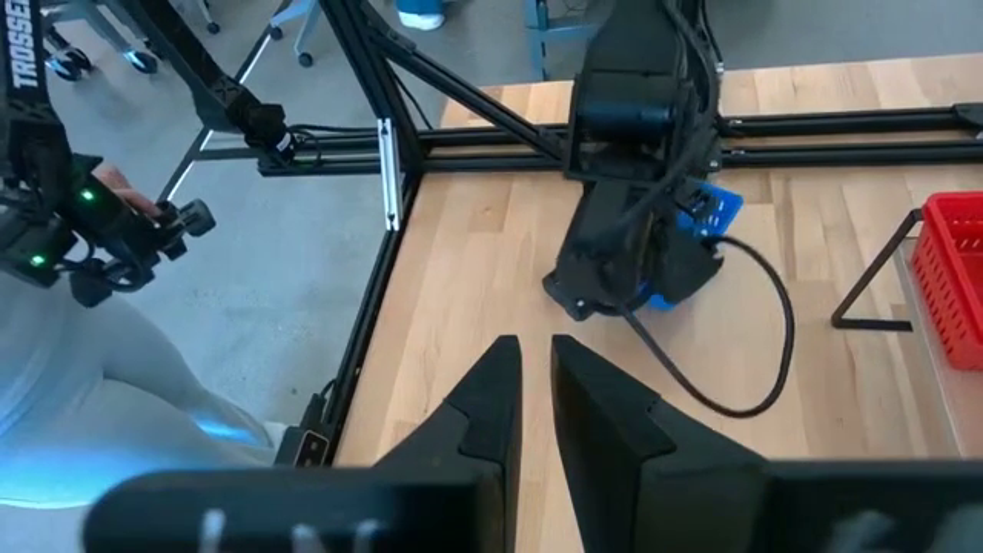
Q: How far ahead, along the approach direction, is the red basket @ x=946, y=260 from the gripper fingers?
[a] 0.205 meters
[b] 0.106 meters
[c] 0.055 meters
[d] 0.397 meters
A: [a]
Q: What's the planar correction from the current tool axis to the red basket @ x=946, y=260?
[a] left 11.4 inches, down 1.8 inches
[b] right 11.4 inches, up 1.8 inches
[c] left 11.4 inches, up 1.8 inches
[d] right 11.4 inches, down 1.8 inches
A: [d]
